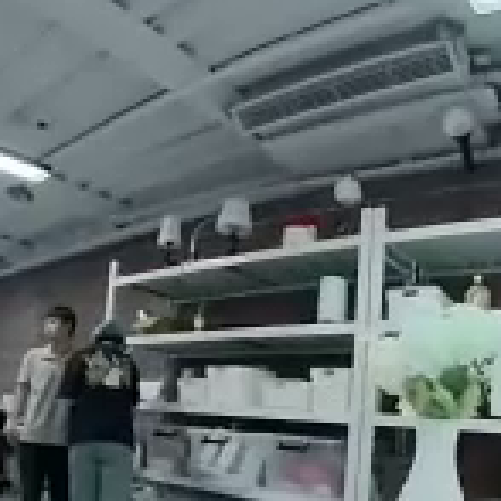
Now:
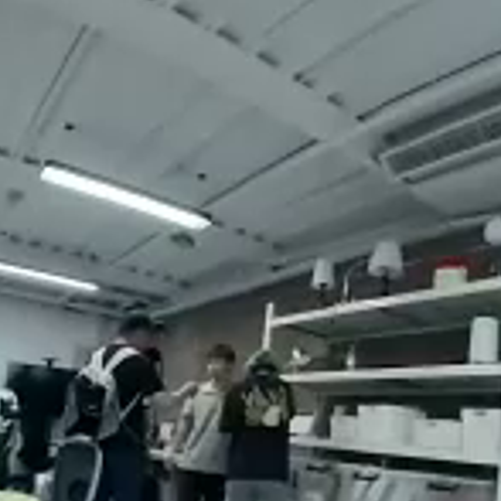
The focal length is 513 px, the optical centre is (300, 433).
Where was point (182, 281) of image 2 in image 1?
[21, 239]
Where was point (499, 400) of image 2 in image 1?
[347, 359]
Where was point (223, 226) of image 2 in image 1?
[64, 180]
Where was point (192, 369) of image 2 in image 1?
[31, 334]
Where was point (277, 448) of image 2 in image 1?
[121, 414]
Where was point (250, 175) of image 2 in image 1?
[94, 125]
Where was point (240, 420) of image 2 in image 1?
[80, 385]
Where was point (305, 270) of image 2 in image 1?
[151, 229]
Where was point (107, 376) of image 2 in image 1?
out of view
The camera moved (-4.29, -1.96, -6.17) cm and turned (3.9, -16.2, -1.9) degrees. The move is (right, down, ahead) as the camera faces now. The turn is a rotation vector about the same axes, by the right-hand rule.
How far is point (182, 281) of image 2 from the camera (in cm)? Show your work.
In image 1: (21, 239)
Lens distortion: too large to triangulate
Estimated depth ≈ 580.4 cm
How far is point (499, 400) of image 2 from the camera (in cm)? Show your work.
In image 1: (347, 359)
Lens distortion: too large to triangulate
Estimated depth ≈ 295.3 cm
